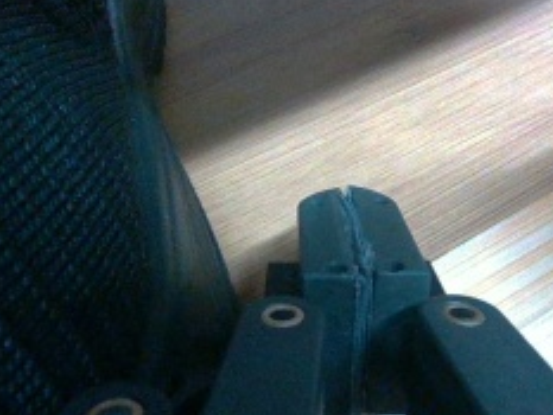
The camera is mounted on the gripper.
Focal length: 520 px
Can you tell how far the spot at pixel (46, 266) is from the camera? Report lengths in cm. 7.4 centimeters.
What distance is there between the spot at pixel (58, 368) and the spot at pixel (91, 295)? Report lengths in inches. roughly 0.5 inches
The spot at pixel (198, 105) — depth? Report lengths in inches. Roughly 6.0 inches.
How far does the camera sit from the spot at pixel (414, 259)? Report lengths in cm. Looks like 7.6 centimeters.
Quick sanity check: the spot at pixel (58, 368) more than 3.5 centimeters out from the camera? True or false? True
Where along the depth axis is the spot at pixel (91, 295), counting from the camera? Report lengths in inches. About 3.2 inches from the camera.
